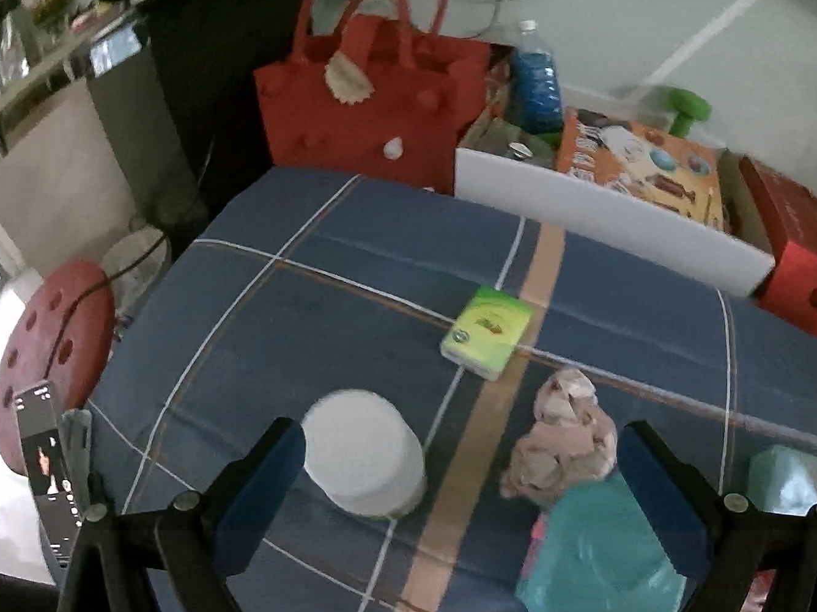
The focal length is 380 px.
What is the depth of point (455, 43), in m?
0.38
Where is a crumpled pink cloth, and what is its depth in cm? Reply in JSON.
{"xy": [559, 446], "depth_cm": 22.1}
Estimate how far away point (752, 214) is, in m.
0.40
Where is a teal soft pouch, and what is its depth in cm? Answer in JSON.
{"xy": [598, 571], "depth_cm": 13.2}
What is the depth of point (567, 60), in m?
0.51
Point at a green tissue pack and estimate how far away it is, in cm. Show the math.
Location: (487, 322)
Edge pixels: (458, 315), (516, 347)
Span in pixels = sqrt((516 - 458)**2 + (347 - 315)**2) = 66 px
Physical span ~ 4.9 cm
Distance from the camera = focal length * physical span / span in pixels = 380 * 4.9 / 66 = 28.2 cm
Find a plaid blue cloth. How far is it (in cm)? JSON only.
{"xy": [342, 296], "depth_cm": 30.7}
